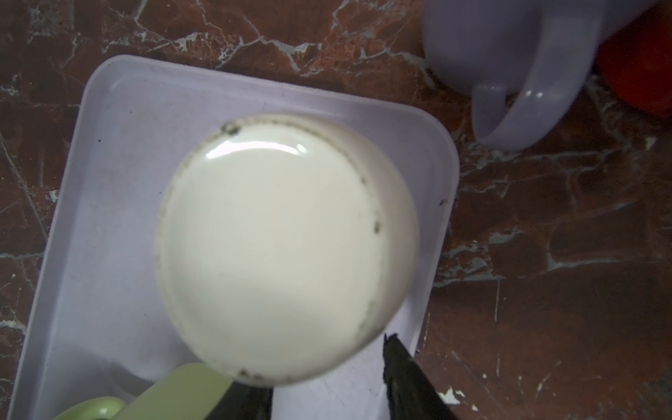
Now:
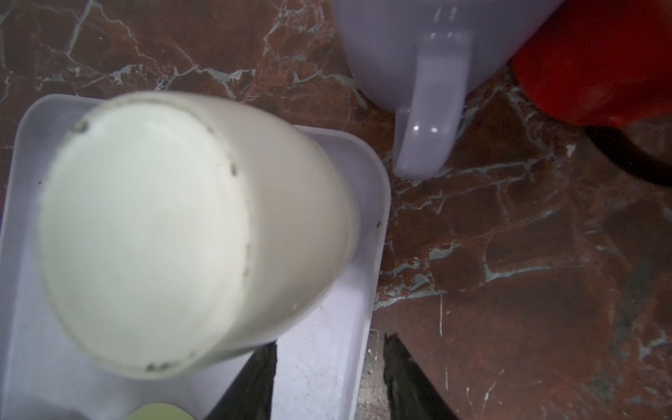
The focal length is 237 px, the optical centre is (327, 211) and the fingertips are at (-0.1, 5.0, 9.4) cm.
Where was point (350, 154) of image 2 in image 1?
[416, 130]
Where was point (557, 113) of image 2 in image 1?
[640, 104]
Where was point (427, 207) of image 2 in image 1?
[490, 191]
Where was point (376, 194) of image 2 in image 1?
[440, 173]
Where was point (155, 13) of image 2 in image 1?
out of view
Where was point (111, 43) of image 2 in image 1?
[179, 10]
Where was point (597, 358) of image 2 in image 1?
[663, 359]
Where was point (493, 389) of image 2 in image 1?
[547, 380]
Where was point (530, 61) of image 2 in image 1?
[617, 50]
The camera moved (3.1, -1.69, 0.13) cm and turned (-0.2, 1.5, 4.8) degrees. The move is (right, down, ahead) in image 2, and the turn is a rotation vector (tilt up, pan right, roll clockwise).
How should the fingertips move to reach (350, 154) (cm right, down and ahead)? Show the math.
Same point in image 1: (416, 130)
Lens distortion: small
With the camera's turn undone = (416, 130) rotated by (0.2, -1.5, -4.8) degrees = (402, 123)
Shift in x = 402 − 350 = 52 px
Pixels from centre = 402 − 327 = 75 px
Depth = (focal length × move right − pixels from centre × move ahead) ÷ shift = (237 × 3.1 − 75 × 0.13) ÷ 52 = (734.7 − 9.75) ÷ 52 = 724.95 ÷ 52 = 13.9 cm
Right of the camera ≈ 1.4 cm
Down from the camera ≈ -3.2 cm
Offset = (right, down, depth) − fingertips = (1.4, -3.2, 13.9) − (-0.1, 5.0, 9.4) = (1.5, -8.2, 4.5) cm
Between the fingers? no
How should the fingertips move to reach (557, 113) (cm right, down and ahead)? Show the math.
Same point in image 1: (640, 104)
Lens distortion: small
With the camera's turn undone = (640, 104) rotated by (0.2, -1.5, -4.8) degrees = (614, 82)
Shift in x = 614 − 557 = 57 px
Pixels from centre = 614 − 327 = 287 px
Depth = (focal length × move right − pixels from centre × move ahead) ÷ shift = (237 × 3.1 − 287 × 0.13) ÷ 57 = (734.7 − 37.31) ÷ 57 = 697.39 ÷ 57 = 12.2 cm
Right of the camera ≈ 11.9 cm
Down from the camera ≈ -4.7 cm
Offset = (right, down, depth) − fingertips = (11.9, -4.7, 12.2) − (-0.1, 5.0, 9.4) = (12.0, -9.7, 2.8) cm
Between the fingers? no
